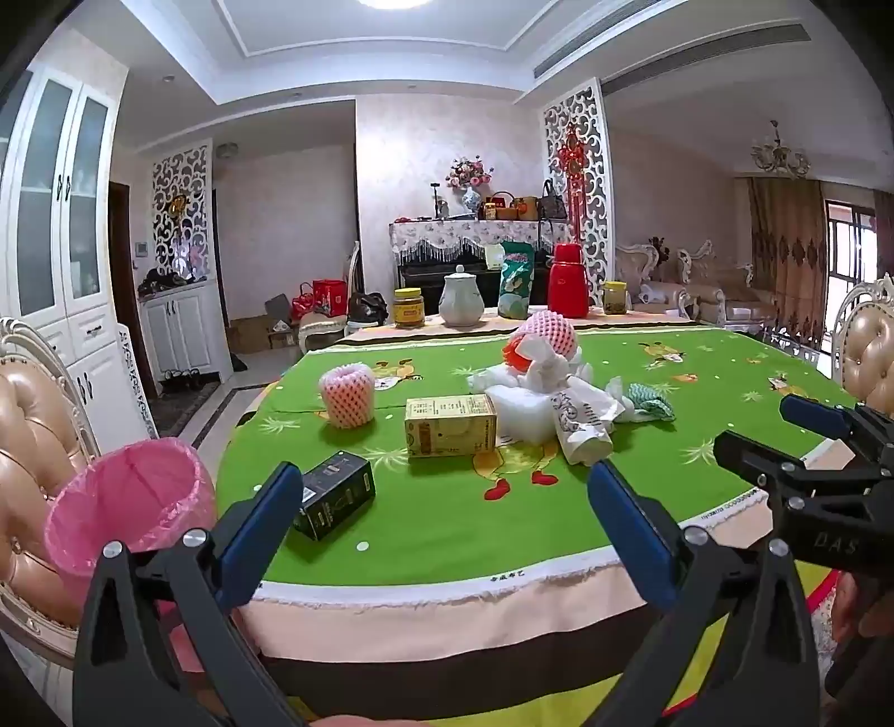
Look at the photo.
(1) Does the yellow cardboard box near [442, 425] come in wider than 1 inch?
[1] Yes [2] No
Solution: 1
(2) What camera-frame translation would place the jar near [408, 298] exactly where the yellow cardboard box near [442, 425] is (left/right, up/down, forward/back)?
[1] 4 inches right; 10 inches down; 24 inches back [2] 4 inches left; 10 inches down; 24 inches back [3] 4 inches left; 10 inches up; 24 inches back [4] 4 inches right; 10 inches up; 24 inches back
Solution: 1
